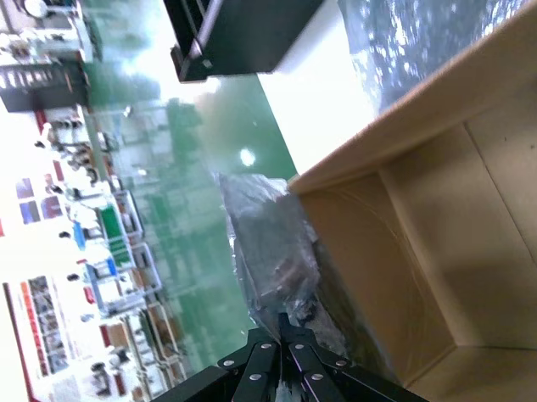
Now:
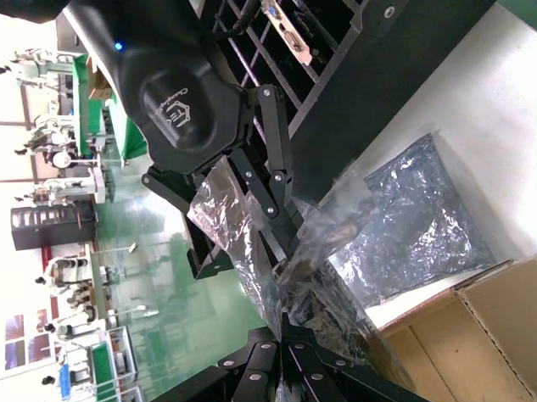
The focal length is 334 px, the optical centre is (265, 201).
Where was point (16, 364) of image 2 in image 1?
[32, 220]
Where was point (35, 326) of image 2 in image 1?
[43, 189]
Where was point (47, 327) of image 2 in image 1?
[54, 189]
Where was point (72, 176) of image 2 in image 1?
[51, 28]
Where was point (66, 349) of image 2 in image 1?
[76, 209]
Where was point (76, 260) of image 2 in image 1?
[70, 122]
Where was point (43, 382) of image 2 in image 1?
[60, 236]
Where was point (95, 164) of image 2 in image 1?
[76, 14]
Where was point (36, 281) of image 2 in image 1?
[35, 144]
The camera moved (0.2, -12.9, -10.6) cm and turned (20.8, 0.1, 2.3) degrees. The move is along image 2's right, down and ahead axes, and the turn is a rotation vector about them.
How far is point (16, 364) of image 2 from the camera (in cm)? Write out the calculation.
Match in image 1: (32, 220)
Lens distortion: small
Without the rotation = (32, 220) rotated by (-20.8, -0.1, -2.3) degrees = (12, 361)
Shift in x = 12 − 16 = -4 px, too small to triangulate
Depth by eye ≈ 560.7 cm
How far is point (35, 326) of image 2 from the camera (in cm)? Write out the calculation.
Match in image 1: (43, 189)
Lens distortion: small
Without the rotation = (43, 189) rotated by (-20.8, -0.1, -2.3) degrees = (31, 324)
Shift in x = 31 − 35 = -4 px, too small to triangulate
Depth by eye ≈ 590.4 cm
